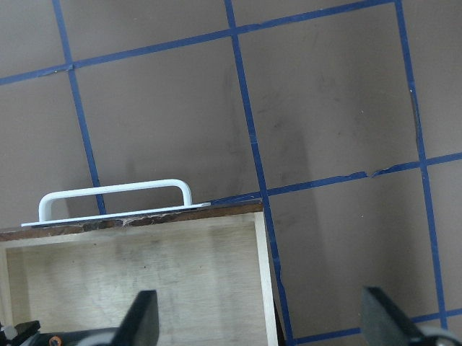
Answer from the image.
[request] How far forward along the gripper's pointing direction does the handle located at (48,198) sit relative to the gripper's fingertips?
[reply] It's 20.8 cm.
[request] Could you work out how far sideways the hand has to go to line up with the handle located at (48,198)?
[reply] Close to 21.4 cm left.
